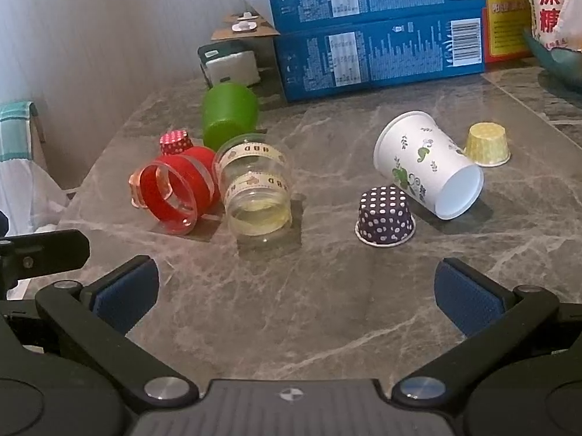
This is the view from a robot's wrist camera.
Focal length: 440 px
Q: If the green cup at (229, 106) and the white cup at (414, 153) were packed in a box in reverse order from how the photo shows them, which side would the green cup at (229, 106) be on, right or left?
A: Right
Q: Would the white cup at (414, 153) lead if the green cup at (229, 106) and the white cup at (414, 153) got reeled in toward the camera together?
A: Yes
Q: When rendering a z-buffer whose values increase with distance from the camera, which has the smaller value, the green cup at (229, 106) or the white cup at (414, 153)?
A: The white cup
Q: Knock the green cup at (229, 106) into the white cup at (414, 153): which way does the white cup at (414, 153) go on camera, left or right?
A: Right
